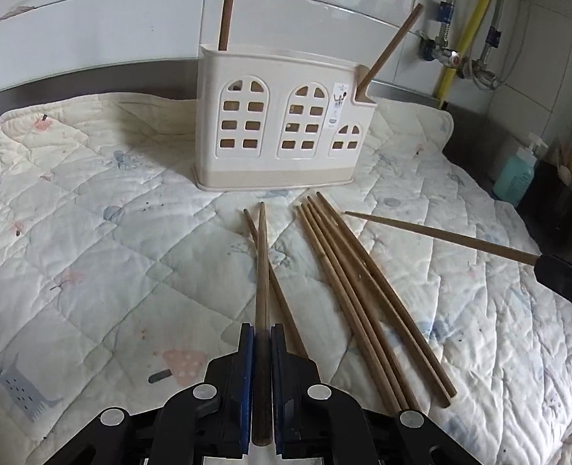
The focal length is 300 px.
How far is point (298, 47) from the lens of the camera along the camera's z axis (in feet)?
1.260

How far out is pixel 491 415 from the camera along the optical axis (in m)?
0.158

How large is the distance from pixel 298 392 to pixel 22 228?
29.3 cm

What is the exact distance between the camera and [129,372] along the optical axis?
146 millimetres

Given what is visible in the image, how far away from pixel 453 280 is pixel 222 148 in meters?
0.263

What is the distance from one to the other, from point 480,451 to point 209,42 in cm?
51.7

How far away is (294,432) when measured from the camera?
6.4 centimetres

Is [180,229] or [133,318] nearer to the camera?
[133,318]

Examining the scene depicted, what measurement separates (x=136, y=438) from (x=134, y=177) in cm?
29.3

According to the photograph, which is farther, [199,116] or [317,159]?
[317,159]

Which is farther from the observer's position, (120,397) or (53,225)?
(53,225)

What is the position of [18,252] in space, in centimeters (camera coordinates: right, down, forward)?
(-23.5, 1.2, 18.6)

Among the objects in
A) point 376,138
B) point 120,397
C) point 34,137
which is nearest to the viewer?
point 120,397

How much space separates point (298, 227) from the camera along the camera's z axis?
27.8 cm

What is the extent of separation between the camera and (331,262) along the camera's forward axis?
0.811 feet

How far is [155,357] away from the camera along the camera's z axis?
15.8cm

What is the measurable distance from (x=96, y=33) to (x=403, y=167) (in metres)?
0.489

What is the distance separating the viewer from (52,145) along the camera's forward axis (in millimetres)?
296

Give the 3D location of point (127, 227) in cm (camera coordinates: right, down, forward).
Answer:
(-13.7, -0.6, 23.6)

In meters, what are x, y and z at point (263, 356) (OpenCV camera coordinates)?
(-0.009, 0.048, 0.110)

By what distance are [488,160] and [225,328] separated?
0.712m

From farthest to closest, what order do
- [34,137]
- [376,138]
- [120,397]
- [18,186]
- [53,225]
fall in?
[376,138]
[34,137]
[18,186]
[53,225]
[120,397]

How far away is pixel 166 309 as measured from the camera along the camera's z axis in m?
0.186
